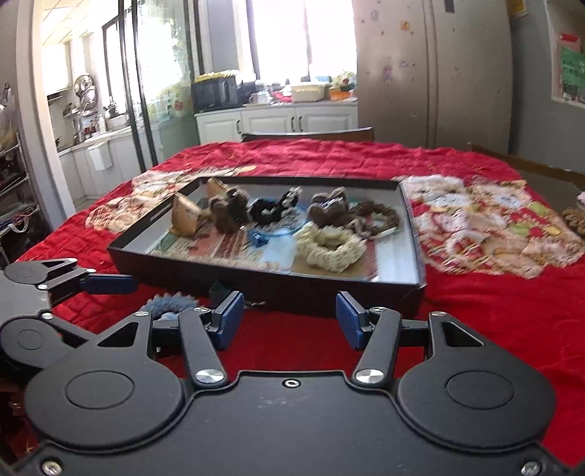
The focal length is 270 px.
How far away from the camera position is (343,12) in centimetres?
168.0

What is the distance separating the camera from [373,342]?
0.072 m

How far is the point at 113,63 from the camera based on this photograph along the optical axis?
257.8cm

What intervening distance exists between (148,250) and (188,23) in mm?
2610

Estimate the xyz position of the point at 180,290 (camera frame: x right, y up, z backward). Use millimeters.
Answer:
(-107, -58, -247)

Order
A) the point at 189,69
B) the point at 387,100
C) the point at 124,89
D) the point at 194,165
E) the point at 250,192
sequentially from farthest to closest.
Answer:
the point at 189,69
the point at 124,89
the point at 387,100
the point at 194,165
the point at 250,192

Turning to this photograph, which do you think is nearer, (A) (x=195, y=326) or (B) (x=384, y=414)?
(B) (x=384, y=414)

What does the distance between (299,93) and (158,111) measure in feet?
3.737

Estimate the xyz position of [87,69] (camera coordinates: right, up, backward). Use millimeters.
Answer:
(-2962, 2343, -2608)

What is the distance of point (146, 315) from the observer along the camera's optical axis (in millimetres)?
81

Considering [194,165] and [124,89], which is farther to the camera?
[124,89]

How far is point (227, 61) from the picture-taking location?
7.001 ft

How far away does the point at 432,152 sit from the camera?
1.916ft

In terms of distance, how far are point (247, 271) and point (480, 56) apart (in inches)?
62.75

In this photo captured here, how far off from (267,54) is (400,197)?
237.7cm

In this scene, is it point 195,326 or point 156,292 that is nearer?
point 195,326

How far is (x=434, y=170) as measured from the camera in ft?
1.605

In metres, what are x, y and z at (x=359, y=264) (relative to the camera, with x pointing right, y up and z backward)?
(0.066, -0.033, -0.258)

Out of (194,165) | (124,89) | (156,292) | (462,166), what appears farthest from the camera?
(124,89)

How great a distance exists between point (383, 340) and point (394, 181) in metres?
0.321

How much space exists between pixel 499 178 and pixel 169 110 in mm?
2282

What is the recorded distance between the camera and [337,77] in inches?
71.85

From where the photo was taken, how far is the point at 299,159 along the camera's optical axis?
59.7 centimetres
